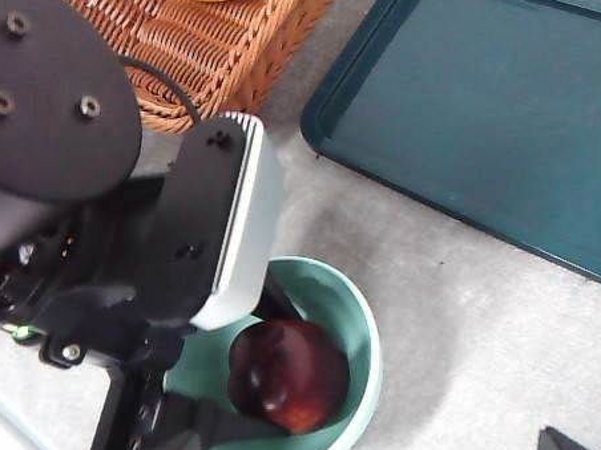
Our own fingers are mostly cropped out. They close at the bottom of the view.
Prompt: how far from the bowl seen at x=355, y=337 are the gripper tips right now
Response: 0.209 metres

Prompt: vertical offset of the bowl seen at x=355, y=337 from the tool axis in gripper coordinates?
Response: down: 0.065 metres

